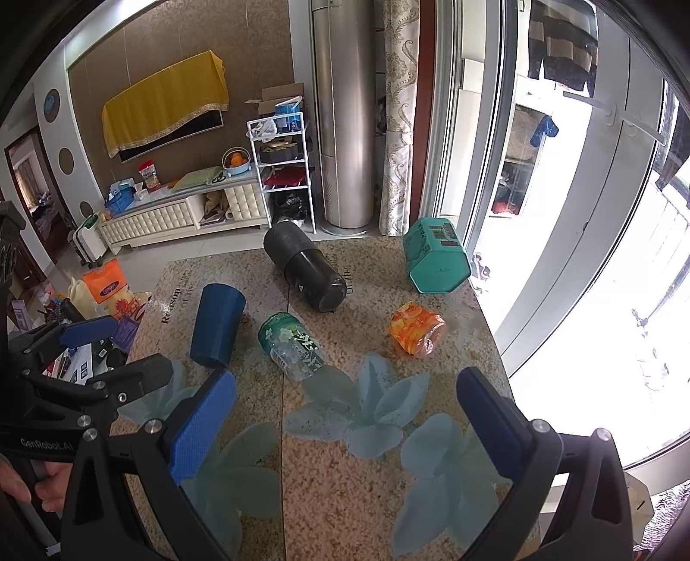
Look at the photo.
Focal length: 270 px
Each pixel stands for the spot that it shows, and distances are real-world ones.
The spot at pixel x=270, y=167 and the spot at pixel x=152, y=388 sit about 6.2 ft from each other.
Along the camera's viewing axis, the spot at pixel x=213, y=219 is 6.1 ft out.
For the spot at pixel x=360, y=404 versus the spot at pixel x=519, y=179, the deeper object is the spot at pixel x=519, y=179.
